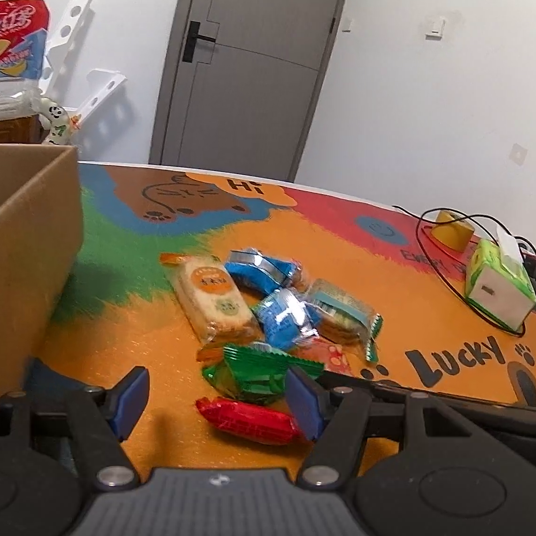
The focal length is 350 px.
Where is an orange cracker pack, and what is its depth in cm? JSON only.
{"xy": [215, 301], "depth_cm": 23.0}
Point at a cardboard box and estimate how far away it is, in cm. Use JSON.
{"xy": [1, 277], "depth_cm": 12.3}
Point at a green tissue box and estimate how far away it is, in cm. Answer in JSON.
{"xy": [501, 284], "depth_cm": 32.8}
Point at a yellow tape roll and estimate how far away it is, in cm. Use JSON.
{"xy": [454, 226], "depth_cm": 50.4}
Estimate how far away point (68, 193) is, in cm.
20.1
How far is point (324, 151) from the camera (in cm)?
167.5
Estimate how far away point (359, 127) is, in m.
1.376
